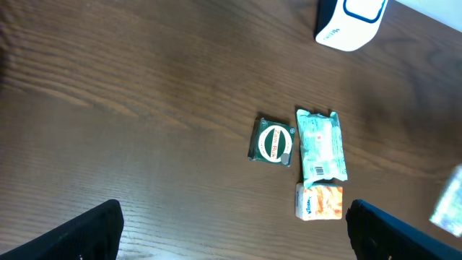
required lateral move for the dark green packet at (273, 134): right
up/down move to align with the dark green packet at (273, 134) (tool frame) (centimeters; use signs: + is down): 9.1
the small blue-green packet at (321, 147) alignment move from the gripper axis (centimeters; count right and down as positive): [14.2, 11.7]
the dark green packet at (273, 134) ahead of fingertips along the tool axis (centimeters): 24.8
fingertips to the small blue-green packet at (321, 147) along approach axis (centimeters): 25.3
